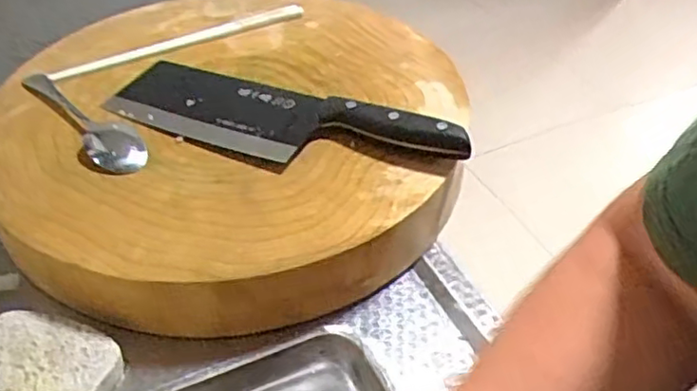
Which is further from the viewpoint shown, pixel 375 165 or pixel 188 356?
pixel 375 165

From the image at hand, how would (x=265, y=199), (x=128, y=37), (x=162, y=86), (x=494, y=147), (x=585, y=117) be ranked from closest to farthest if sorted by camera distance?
(x=265, y=199) → (x=162, y=86) → (x=128, y=37) → (x=494, y=147) → (x=585, y=117)

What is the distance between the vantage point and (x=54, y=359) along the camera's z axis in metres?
0.405

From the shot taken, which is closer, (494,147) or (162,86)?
(162,86)

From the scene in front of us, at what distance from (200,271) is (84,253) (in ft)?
0.249

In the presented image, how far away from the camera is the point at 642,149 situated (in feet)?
7.068

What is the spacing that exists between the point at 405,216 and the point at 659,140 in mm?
2024

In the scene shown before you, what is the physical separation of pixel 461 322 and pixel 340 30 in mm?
315

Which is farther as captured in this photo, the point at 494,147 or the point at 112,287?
the point at 494,147

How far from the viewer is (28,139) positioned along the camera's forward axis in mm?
494

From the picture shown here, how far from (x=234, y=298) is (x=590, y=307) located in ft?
0.704

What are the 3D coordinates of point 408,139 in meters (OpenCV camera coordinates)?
(0.044, -0.041, 0.483)

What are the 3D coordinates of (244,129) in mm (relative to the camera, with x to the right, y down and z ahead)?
(-79, -50, 500)

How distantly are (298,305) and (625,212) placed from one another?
0.703 ft

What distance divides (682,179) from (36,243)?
1.219 feet

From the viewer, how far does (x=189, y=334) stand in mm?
439

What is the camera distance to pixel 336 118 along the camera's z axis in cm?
50.7

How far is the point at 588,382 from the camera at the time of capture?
11.77 inches

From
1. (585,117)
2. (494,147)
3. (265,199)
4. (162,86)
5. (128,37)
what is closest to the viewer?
(265,199)

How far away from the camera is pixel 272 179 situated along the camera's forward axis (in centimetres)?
47.4

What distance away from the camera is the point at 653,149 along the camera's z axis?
219.3 centimetres

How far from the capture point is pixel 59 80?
1.749 feet

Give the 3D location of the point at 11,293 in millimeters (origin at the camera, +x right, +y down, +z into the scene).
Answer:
(-238, 70, 467)
